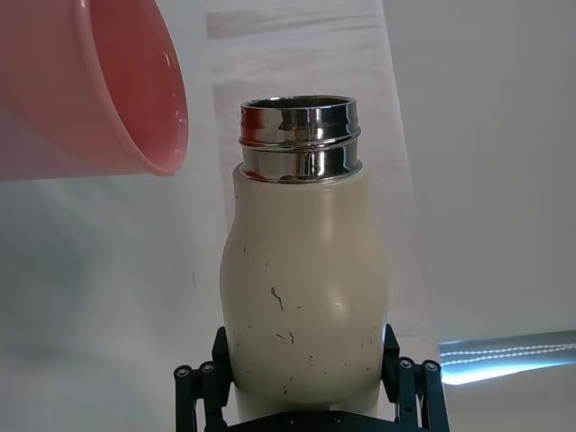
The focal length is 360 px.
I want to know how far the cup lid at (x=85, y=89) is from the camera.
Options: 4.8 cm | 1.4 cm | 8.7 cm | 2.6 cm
8.7 cm
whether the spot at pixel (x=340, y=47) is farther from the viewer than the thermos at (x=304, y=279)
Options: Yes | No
Yes
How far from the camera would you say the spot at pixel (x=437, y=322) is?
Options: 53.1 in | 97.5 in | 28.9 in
28.9 in
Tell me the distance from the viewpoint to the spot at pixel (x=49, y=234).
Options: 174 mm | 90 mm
174 mm
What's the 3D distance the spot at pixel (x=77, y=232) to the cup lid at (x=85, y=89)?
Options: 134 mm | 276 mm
134 mm
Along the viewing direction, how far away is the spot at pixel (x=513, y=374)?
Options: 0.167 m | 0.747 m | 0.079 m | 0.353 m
0.747 m
